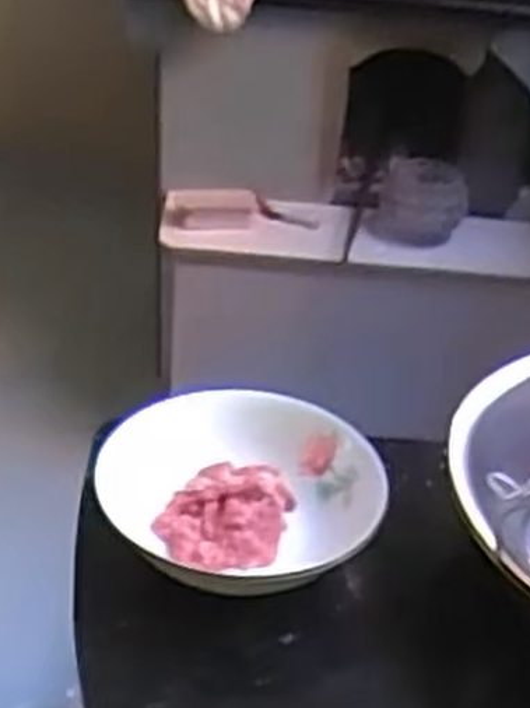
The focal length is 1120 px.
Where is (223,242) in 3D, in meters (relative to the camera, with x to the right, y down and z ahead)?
(-0.064, -0.170, 1.762)

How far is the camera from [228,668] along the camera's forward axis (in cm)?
61.4

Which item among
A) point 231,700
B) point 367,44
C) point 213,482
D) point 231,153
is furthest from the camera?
point 231,153

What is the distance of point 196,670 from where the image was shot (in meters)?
0.611

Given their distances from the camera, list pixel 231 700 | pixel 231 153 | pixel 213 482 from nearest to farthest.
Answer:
1. pixel 231 700
2. pixel 213 482
3. pixel 231 153

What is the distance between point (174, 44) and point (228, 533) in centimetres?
123.6

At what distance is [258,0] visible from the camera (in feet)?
5.517

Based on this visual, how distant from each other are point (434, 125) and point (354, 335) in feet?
1.166

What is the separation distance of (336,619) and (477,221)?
1220 mm

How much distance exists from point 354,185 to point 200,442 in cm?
121.0

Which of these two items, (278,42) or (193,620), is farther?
(278,42)

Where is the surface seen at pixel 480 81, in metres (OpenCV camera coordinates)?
(0.327, -0.409, 1.728)

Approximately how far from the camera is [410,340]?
1858 mm

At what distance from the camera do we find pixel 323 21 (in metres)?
1.719

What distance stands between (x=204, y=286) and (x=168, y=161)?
0.215m

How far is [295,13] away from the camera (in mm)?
1718

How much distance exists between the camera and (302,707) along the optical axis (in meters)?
0.595

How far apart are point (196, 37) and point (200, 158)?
8.48 inches

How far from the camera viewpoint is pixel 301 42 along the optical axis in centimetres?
172.2

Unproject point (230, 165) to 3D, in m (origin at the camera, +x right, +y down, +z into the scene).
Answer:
(-0.056, -0.307, 1.893)

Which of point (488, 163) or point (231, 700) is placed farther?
point (488, 163)

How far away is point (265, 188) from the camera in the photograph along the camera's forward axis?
75.36 inches

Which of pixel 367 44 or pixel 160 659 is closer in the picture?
pixel 160 659
